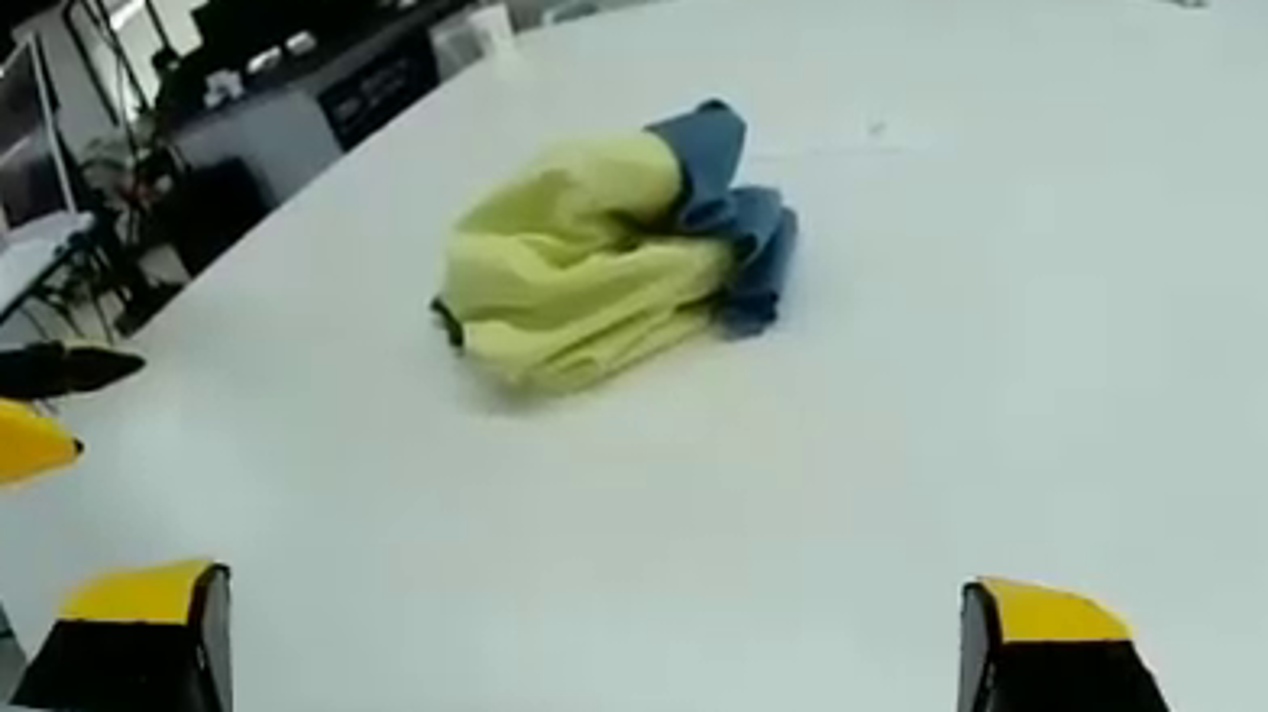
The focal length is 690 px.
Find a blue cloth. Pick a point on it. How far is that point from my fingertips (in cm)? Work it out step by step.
Where the fingertips would meet: at (640, 549), depth ≈ 12.8 cm
Blue cloth: at (706, 137), depth ≈ 33.9 cm
Ahead = object depth - fingertip depth = 33.9 - 12.8 = 21.1 cm
Right of the fingertips ≈ 5.1 cm
Down from the fingertips ≈ -12.2 cm
Distance = √(ahead² + right² + down²) = √(21.1² + 5.1² + (-12.2)²) = 24.9 cm
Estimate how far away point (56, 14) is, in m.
4.436
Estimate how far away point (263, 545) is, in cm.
32.2
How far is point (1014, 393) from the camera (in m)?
0.251
